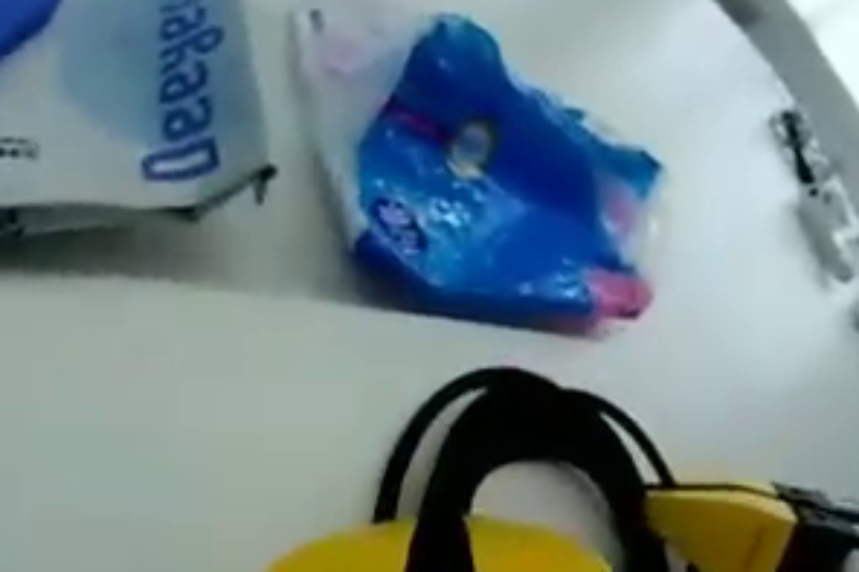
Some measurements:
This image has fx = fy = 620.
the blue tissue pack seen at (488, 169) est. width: 8.0 centimetres
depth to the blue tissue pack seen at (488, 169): 19.3 centimetres
